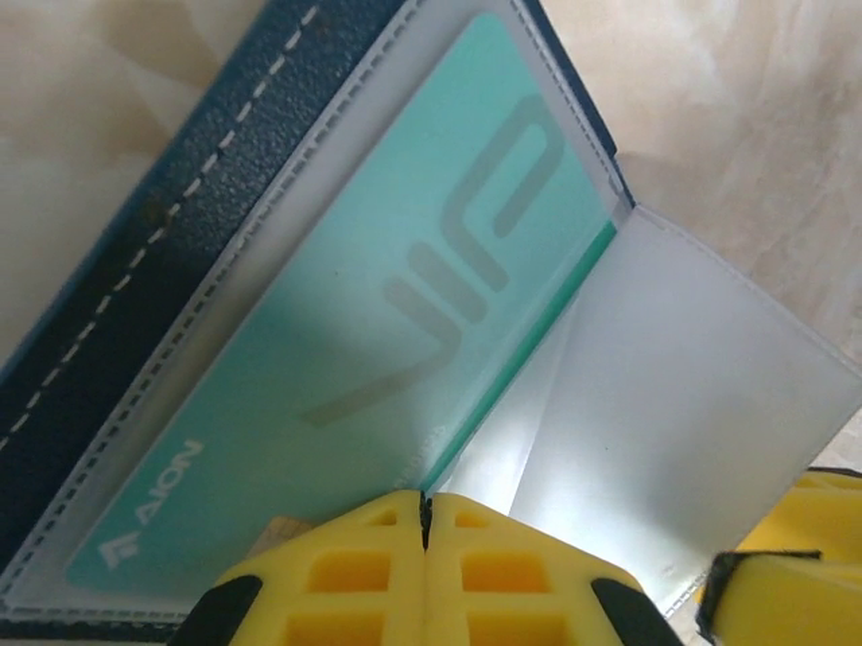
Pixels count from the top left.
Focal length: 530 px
### Am I, at my fingertips, closer than 4 cm to the card holder at (x=391, y=209)? Yes or no?
No

### What move do the gripper fingers need, in their own frame, to reach the teal credit card at (x=391, y=333)? Use a full sentence.
In gripper coordinates, the offset from the fingertips to the teal credit card at (x=391, y=333) is 0.5 cm left, 3.7 cm up and 0.0 cm back.

